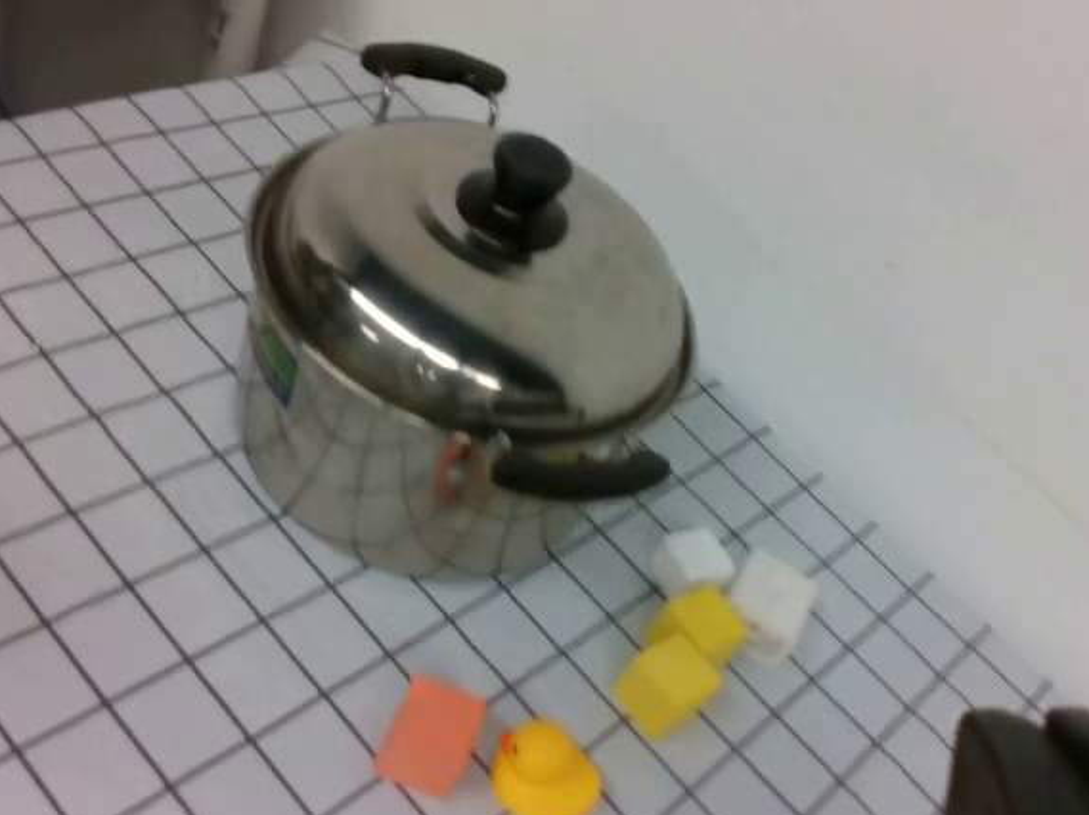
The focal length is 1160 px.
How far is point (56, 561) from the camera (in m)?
0.551
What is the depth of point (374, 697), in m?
0.566
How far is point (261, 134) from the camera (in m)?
0.790
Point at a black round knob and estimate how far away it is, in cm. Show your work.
Pixel: (508, 201)
Opposite edges: (484, 240), (563, 154)
Apparent size = √((563 − 484)² + (240 − 154)²) = 117 px
Real size ≈ 5.3 cm
Depth = focal length × real size / apparent size = 1160 × 5.3 / 117 = 52.5 cm
